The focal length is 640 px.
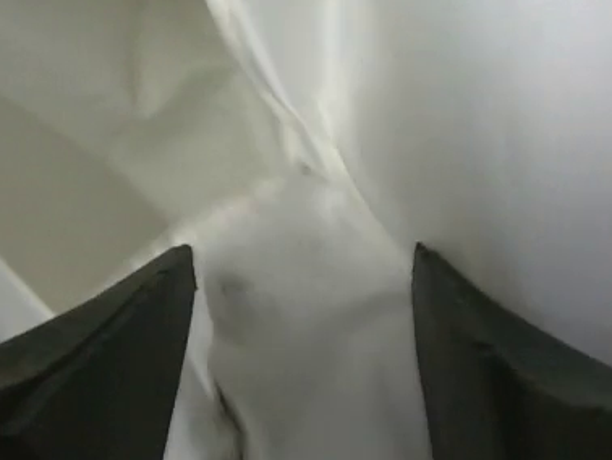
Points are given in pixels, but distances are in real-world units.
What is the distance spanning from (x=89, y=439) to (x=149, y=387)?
27mm

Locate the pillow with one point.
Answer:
[603, 75]

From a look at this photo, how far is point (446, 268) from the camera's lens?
0.418ft

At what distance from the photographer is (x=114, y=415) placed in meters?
0.097

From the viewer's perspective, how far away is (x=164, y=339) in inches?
4.83

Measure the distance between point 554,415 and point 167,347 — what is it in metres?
0.083

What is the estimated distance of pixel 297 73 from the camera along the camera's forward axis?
0.112m

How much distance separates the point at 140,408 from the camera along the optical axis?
0.358ft

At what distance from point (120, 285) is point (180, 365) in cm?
2.8

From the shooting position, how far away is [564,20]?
93 millimetres

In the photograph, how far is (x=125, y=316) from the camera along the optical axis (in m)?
0.103

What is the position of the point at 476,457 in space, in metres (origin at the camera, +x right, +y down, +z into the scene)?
(0.023, 0.031, 0.088)

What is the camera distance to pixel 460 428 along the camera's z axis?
98 mm

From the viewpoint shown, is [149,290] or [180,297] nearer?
[149,290]

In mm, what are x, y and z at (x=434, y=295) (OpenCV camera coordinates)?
(24, 12, 120)
